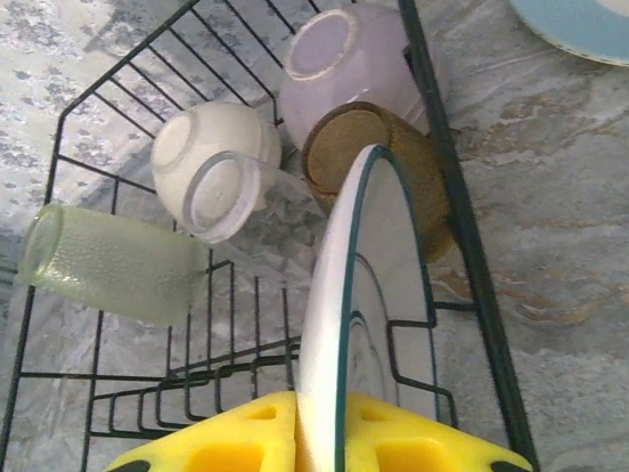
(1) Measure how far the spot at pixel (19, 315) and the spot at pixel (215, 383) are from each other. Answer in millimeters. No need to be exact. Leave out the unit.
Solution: 442
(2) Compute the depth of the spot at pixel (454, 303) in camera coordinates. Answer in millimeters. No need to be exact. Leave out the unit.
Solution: 261
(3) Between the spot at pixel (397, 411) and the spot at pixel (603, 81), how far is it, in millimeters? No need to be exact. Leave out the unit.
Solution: 257
